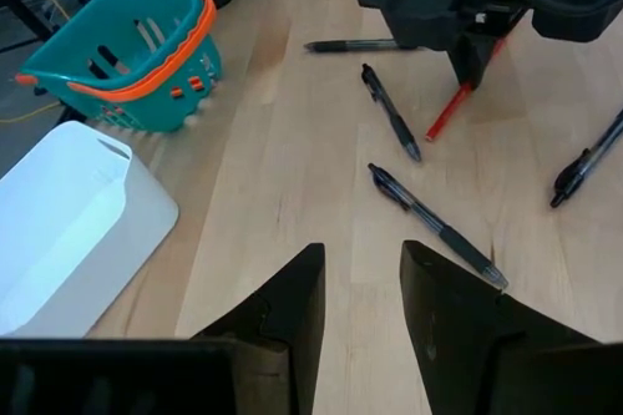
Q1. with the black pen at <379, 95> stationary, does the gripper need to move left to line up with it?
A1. No

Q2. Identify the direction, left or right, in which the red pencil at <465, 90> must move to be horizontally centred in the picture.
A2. Left

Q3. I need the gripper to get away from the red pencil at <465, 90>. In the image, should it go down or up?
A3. Down

